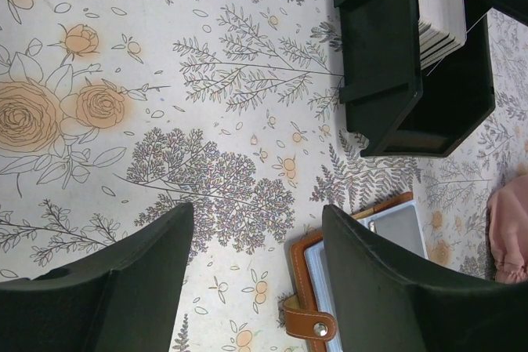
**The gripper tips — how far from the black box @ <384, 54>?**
186 mm.

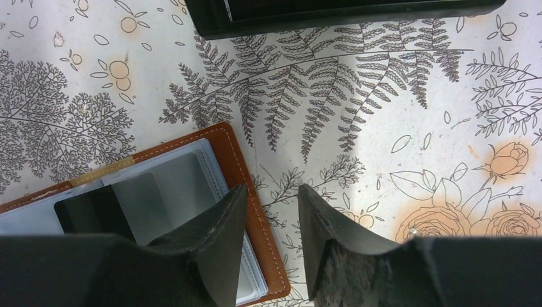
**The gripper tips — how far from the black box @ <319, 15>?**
86 mm.

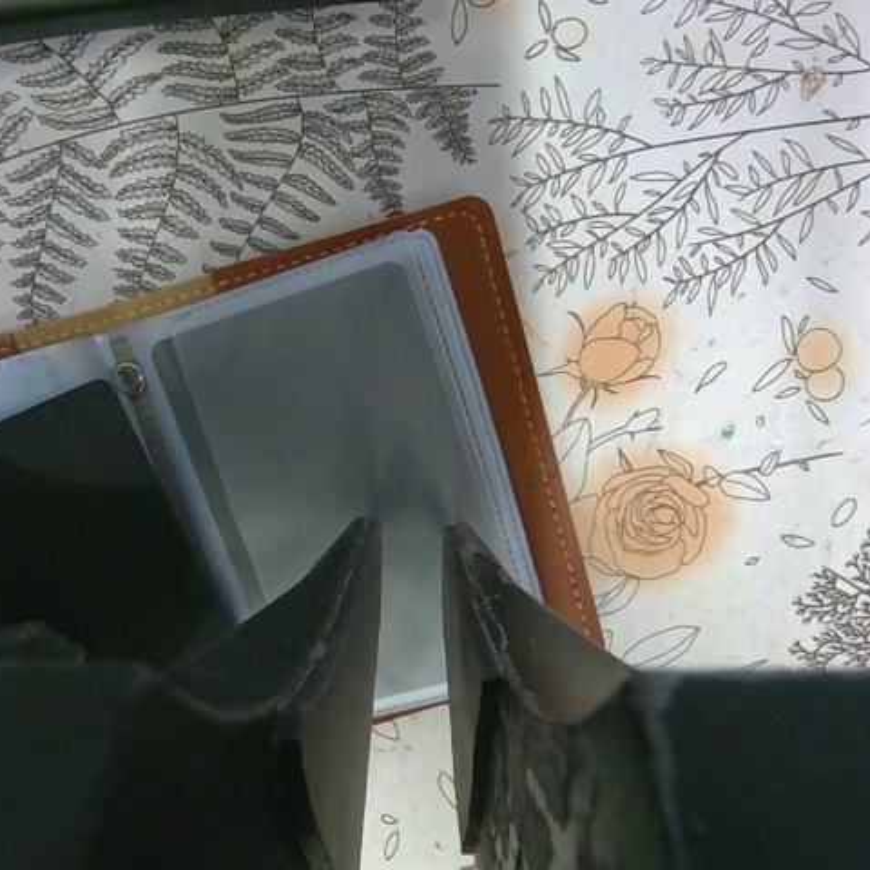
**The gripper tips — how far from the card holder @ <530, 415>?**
40 mm.

